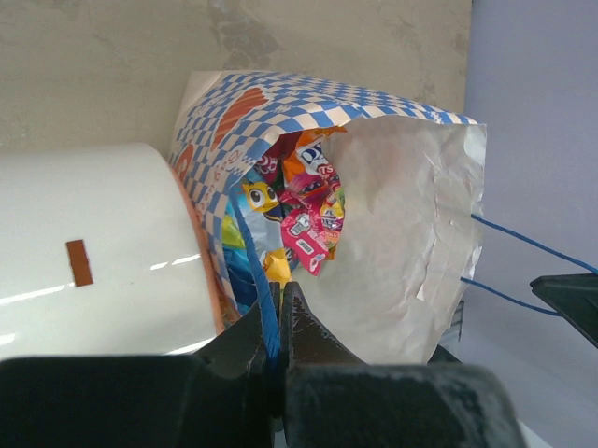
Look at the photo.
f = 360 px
Q1. For this image, determine the depth of point x=81, y=130. Roughly is fine. Answer in a sentence.
A1. That's 36 centimeters.

Q2. What is the true 3D distance from point x=2, y=277 to point x=86, y=67? Roughly is fine. Tell me briefly.
A2. Around 29 centimeters.

Q3. What's the depth of point x=580, y=398 in this frame? Roughly is fine. Answer in a sentence.
A3. The camera is 68 centimeters from point x=580, y=398.

Q4. Work out how far point x=512, y=72 is from the camera's viewpoint. Roughly is fine. Tell me briefly.
A4. Estimated at 75 centimeters.

